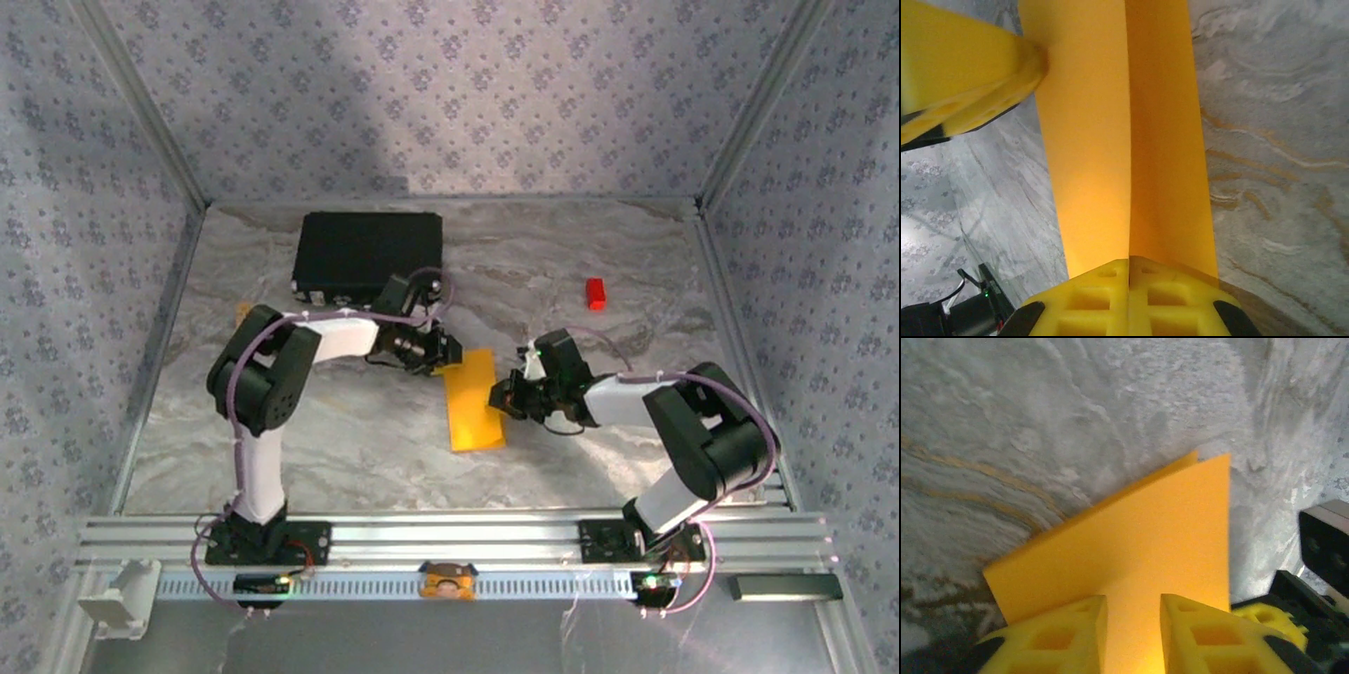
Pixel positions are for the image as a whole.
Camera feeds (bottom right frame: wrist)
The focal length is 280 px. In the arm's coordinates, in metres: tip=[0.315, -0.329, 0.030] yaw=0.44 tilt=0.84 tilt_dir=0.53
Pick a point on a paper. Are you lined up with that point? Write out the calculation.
Paper: pixel (1139, 541)
Spot straight below the gripper: (1114, 598)
Gap right in the picture ≈ 0.013 m
Gap up in the picture ≈ 0.018 m
Picture right, in the arm's axes = (cos(yaw), sin(yaw)) = (cos(0.44), sin(0.44)) = (0.905, 0.426)
Picture up, in the arm's axes = (-sin(yaw), cos(yaw)) = (-0.426, 0.905)
Move = gap right * picture right + gap up * picture up = 0.013 * (0.905, 0.426) + 0.018 * (-0.426, 0.905) = (0.004, 0.022) m
Goal = tip + move = (0.315, -0.329) + (0.004, 0.022) = (0.319, -0.307) m
Length of the move = sqrt(0.004^2 + 0.022^2) = 0.022 m
Lined up (within 0.02 m)? 0.022 >= 0.02, so no
